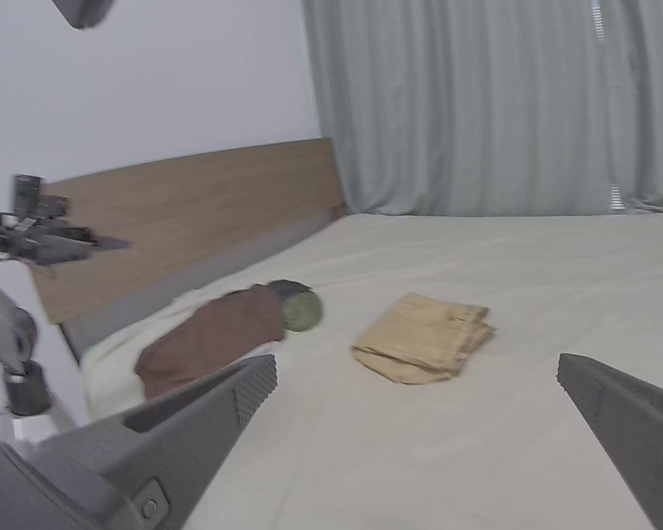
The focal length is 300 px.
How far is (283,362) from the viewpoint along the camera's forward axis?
688 mm

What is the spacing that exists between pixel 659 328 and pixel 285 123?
169.2 cm

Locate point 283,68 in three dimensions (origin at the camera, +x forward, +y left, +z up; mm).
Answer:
(1441, 307, 1022)

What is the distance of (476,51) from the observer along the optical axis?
1023 millimetres

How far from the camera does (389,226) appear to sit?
4.773 feet

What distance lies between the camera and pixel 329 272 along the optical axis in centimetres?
107.8

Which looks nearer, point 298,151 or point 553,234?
point 553,234

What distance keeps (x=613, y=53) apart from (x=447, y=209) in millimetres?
1068

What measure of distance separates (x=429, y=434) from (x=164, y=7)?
1601 millimetres

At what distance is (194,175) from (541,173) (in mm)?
1463

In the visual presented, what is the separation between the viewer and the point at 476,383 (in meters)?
0.478

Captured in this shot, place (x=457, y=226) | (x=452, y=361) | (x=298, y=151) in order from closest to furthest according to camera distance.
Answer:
1. (x=452, y=361)
2. (x=457, y=226)
3. (x=298, y=151)

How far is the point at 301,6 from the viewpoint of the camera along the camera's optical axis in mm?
1422

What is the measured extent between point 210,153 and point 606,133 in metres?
1.658

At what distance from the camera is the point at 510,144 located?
1.117m

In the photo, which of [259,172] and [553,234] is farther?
[259,172]

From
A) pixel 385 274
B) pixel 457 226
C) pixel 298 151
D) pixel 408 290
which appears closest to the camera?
pixel 408 290

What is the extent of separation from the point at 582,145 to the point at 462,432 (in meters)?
1.237

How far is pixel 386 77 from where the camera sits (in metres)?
1.339

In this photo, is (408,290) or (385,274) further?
(385,274)

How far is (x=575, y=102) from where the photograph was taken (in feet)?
2.828

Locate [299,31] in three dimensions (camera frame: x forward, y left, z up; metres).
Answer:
(1.462, 0.259, 1.310)

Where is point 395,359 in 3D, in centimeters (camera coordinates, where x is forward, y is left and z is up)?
(56.7, -11.4, -18.0)
